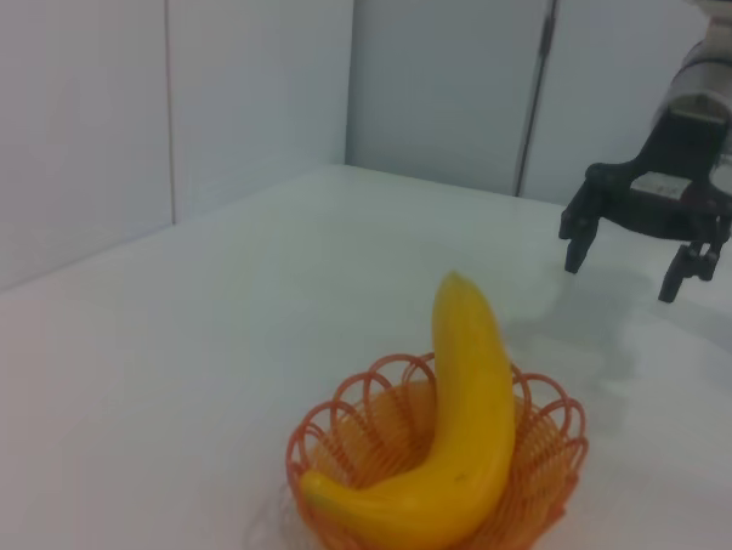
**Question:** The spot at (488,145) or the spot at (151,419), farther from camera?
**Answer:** the spot at (488,145)

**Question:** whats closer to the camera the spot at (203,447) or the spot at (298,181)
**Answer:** the spot at (203,447)

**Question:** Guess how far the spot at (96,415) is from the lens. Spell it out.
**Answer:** four hundred sixty-one millimetres

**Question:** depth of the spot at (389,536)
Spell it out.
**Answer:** three hundred thirty-five millimetres

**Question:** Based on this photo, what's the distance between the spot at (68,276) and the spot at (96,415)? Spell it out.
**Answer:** two hundred thirty-five millimetres

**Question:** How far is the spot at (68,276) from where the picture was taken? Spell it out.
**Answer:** six hundred fifty-seven millimetres

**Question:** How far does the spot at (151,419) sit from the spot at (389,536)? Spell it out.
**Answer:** one hundred ninety-four millimetres

